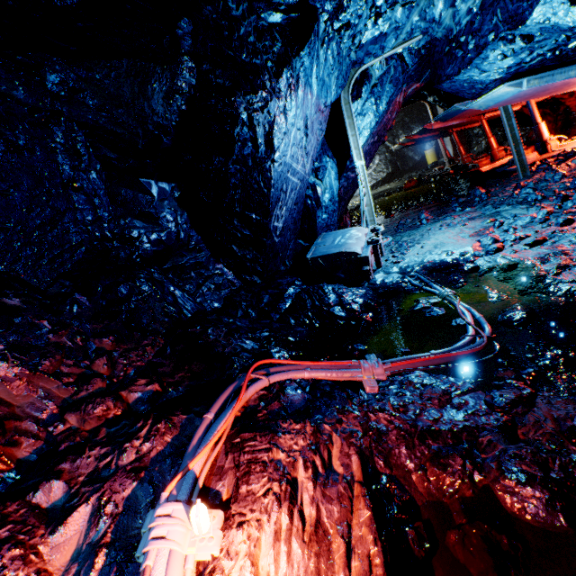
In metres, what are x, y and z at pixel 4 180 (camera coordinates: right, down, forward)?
(-2.20, -0.83, 2.23)

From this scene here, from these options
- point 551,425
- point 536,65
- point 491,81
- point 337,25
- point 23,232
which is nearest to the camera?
point 551,425

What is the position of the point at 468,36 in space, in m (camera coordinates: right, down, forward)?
(3.05, -4.25, 4.87)

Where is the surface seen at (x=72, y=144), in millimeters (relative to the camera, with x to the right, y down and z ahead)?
(-1918, -1277, 2562)

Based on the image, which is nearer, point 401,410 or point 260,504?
point 260,504

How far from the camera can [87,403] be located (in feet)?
7.16

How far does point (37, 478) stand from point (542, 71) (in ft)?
27.9

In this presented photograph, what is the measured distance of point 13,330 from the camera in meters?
2.16

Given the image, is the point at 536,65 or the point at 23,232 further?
the point at 536,65

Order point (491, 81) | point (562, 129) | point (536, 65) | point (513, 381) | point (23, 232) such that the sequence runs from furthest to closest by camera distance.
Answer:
point (562, 129) → point (491, 81) → point (536, 65) → point (23, 232) → point (513, 381)

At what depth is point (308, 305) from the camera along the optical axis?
14.5 feet

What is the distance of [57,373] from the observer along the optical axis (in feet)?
7.48

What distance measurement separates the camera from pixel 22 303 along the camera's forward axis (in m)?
2.29

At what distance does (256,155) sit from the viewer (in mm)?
4121

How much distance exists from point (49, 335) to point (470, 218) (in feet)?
24.0

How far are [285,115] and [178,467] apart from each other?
4.50 meters

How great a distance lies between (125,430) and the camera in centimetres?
212

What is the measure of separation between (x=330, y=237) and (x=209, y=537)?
5526mm

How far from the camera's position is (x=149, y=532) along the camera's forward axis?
142 cm

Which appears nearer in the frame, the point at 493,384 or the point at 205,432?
the point at 205,432

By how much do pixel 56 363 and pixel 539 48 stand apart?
7433 mm

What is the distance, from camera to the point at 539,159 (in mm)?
7473

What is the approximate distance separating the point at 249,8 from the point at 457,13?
3.77 metres
